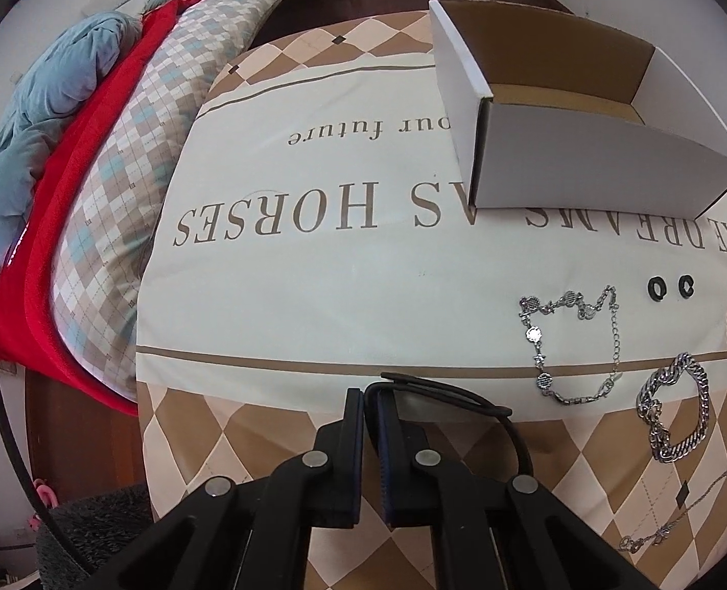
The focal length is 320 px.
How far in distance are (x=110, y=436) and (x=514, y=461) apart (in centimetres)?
108.9

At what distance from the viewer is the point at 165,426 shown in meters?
0.15

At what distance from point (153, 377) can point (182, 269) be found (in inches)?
2.89

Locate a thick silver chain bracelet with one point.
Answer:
[675,418]

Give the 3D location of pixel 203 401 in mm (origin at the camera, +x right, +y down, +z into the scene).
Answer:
(-90, 58, 152)

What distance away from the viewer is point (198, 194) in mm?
200

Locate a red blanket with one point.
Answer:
(47, 273)

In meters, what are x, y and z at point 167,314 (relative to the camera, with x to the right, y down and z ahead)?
(-0.127, 0.011, 0.174)

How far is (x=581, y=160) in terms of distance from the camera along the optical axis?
0.353 ft

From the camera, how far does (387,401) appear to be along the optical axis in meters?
0.12

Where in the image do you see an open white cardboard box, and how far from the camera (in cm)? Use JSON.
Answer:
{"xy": [593, 171], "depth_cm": 11.2}

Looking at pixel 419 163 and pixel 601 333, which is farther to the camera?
pixel 419 163

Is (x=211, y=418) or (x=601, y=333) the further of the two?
(x=211, y=418)

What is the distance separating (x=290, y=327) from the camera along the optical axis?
15.4 cm

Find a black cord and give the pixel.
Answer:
[466,404]

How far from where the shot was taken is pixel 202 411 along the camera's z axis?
0.15 metres

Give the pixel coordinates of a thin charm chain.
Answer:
(568, 345)

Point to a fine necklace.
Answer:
[696,499]

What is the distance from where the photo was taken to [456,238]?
0.15m

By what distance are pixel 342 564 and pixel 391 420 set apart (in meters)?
0.10

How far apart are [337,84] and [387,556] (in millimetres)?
308

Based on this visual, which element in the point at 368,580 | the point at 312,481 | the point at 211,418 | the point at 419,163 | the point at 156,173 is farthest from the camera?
the point at 156,173

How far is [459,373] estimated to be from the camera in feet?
0.43
